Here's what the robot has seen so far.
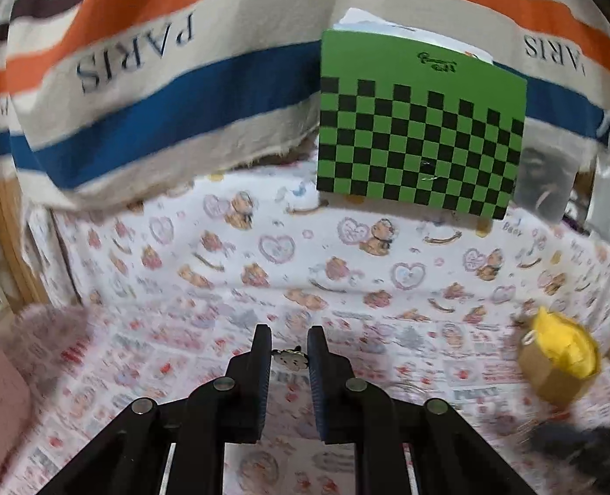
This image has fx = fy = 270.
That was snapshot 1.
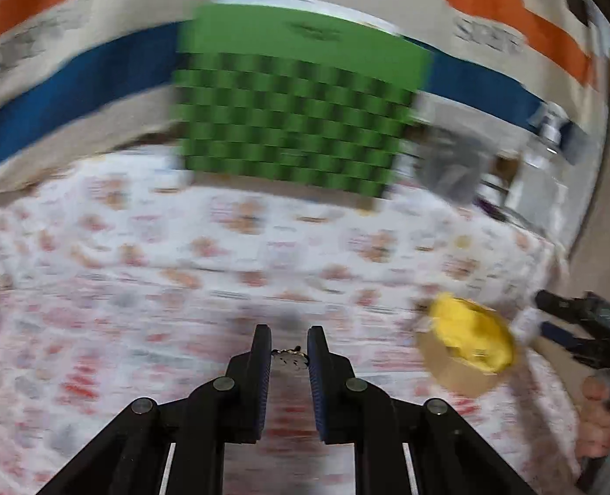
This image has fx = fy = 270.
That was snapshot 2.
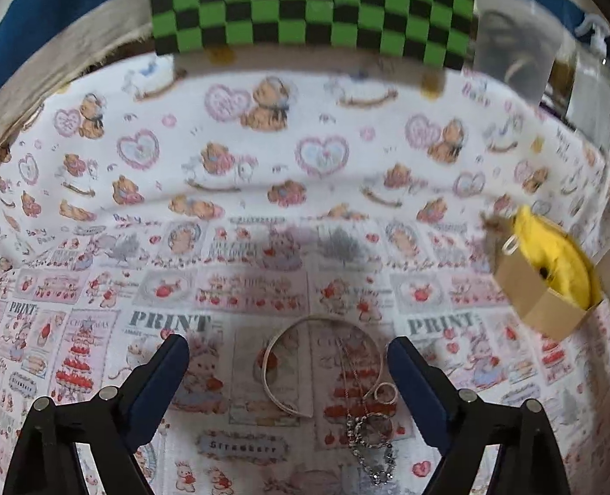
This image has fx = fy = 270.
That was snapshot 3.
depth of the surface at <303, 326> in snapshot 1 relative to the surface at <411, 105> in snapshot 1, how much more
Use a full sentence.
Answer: The depth of the surface at <303, 326> in snapshot 1 exceeds that of the surface at <411, 105> in snapshot 1 by 9.7 centimeters.
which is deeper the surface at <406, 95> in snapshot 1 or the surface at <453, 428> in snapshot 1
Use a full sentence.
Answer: Between the surface at <406, 95> in snapshot 1 and the surface at <453, 428> in snapshot 1, the one lying at greater depth is the surface at <406, 95> in snapshot 1.
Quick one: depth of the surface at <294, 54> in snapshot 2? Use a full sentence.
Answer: From where the picture was taken, the surface at <294, 54> in snapshot 2 is about 14.5 centimeters away.
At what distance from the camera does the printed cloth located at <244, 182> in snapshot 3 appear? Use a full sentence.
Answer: The camera is separated from the printed cloth located at <244, 182> in snapshot 3 by 18.7 centimeters.
